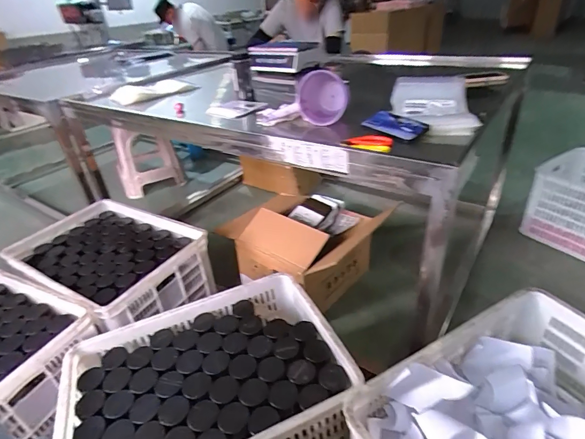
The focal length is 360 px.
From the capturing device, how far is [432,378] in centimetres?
73.6

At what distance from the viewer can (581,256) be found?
1370 millimetres

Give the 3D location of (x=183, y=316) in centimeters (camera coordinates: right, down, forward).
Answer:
(-29.3, 26.1, 96.8)

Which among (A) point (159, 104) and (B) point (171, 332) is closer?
(B) point (171, 332)

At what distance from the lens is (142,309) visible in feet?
3.449

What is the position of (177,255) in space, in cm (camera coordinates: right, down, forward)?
(-37.4, 11.6, 116.5)

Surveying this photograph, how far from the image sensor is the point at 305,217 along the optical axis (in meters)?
1.423

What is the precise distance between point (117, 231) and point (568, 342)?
4.743 feet

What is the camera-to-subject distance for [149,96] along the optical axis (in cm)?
127.5

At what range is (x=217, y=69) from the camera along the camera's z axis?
1.711m

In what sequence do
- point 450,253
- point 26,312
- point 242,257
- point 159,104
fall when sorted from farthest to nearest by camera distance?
1. point 450,253
2. point 242,257
3. point 159,104
4. point 26,312

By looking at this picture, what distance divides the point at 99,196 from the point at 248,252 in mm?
775

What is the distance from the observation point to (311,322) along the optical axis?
2.985ft

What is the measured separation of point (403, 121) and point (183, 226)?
832 mm

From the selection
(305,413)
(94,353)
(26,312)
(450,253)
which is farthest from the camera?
(450,253)

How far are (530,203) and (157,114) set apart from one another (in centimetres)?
150.8

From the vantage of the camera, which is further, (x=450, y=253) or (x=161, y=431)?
(x=450, y=253)

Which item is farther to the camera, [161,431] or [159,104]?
[159,104]

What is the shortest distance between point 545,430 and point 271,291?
669mm

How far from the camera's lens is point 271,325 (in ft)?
3.025

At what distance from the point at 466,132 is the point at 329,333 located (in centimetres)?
55.5

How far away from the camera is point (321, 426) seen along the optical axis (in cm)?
73.4

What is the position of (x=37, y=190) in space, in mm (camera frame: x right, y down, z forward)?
(-1606, -184, 2261)
